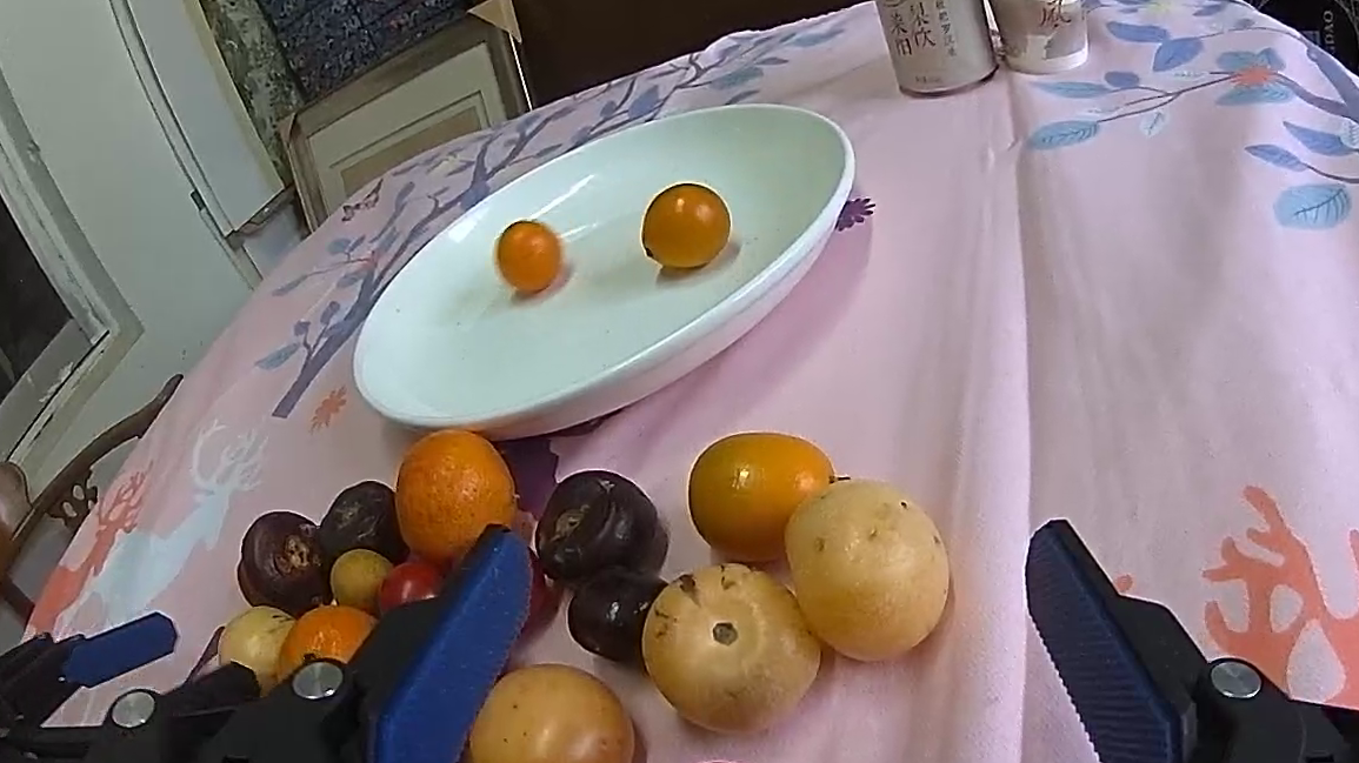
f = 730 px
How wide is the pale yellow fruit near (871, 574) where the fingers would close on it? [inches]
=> 1.4
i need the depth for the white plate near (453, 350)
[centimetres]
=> 33.8
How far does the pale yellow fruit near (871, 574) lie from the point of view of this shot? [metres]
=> 0.149
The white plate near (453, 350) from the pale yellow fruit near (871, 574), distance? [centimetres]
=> 26.7
